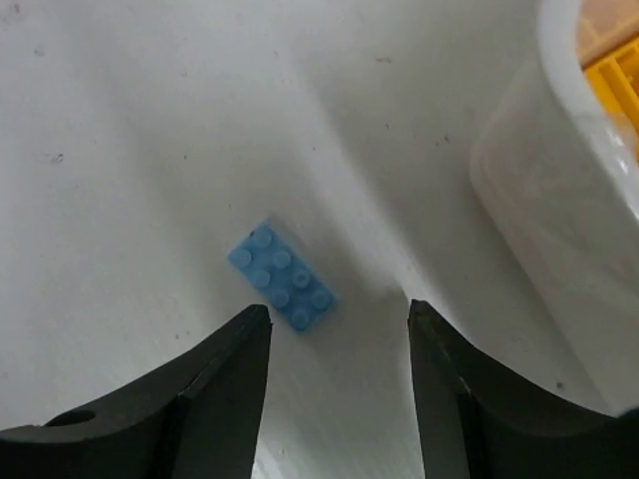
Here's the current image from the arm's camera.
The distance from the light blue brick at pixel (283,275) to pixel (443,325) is 5.3cm.
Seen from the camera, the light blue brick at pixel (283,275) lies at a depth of 15.4cm.
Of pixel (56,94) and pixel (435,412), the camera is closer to pixel (435,412).
